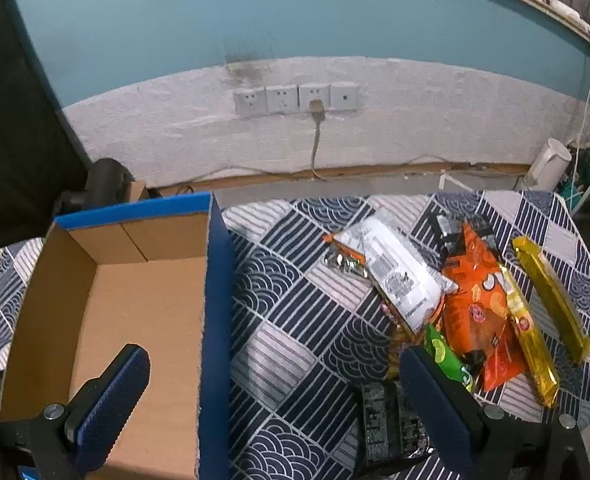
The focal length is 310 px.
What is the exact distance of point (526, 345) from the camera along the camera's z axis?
0.909 ft

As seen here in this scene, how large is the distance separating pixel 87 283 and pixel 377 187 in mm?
861

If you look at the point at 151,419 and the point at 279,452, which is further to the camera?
the point at 151,419

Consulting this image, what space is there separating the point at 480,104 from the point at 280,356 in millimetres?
972

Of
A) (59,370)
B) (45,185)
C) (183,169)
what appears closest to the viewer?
(59,370)

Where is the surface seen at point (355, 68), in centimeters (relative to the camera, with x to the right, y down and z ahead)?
(16.6, -44.9, 70.1)

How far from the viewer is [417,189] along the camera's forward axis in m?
0.967

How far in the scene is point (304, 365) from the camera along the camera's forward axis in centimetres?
28.9

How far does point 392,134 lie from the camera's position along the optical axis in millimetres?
883

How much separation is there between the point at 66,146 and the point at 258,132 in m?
0.566

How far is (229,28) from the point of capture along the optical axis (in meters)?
0.579

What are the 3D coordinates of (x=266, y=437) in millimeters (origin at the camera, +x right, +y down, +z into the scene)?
(-24, 186, 245)

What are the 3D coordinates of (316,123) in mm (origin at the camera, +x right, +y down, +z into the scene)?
(65, -335, 832)

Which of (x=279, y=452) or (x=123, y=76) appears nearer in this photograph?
(x=279, y=452)

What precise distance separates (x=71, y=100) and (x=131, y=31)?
27.4cm

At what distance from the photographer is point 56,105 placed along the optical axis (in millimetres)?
610

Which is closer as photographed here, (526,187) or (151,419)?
(151,419)

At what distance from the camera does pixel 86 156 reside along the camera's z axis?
0.771 metres

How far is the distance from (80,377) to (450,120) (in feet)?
3.635

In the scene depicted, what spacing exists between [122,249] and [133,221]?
0.066 metres

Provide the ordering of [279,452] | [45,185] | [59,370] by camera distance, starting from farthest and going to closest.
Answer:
[45,185]
[59,370]
[279,452]

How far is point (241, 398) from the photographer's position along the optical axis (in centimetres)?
27.7

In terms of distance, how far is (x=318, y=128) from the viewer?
848 mm
